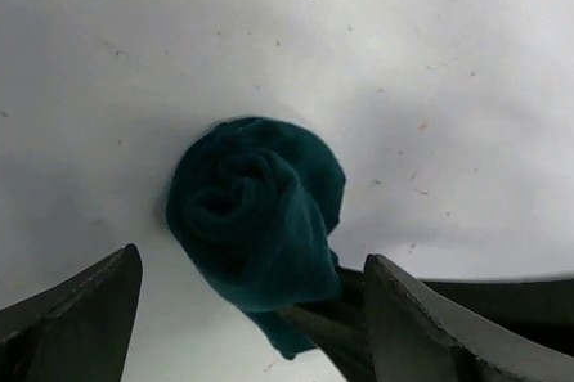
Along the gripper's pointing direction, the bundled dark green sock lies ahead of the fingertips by 1.8 cm.
